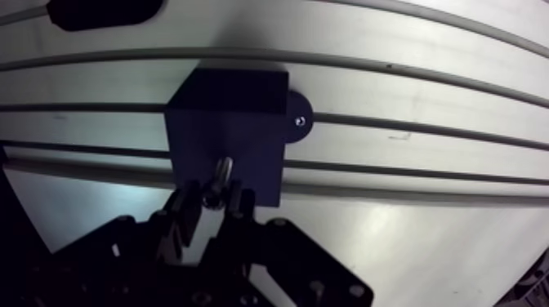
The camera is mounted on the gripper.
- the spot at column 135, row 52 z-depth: 23 centimetres.
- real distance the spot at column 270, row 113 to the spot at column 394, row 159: 15 centimetres.
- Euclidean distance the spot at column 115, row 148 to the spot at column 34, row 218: 21 centimetres.
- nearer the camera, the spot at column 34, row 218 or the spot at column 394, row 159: The spot at column 394, row 159.
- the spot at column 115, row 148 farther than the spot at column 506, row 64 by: 9 centimetres.
